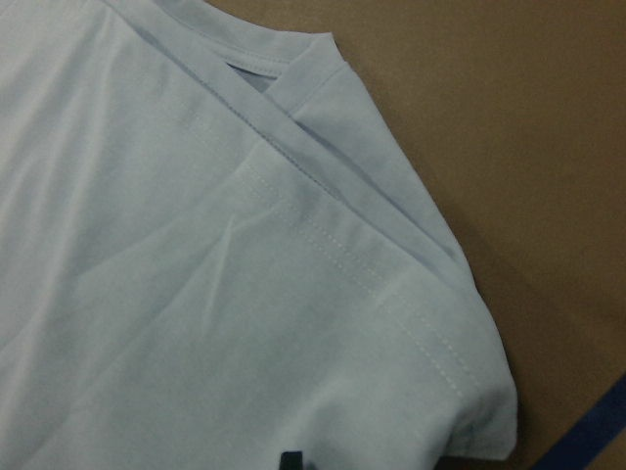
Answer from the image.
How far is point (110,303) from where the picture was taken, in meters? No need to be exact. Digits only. 0.20
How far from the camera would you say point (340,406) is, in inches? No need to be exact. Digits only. 6
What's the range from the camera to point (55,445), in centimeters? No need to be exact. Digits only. 20
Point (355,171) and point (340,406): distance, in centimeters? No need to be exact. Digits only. 9
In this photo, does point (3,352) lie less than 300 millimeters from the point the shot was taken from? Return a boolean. true
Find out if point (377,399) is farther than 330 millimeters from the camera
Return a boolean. false
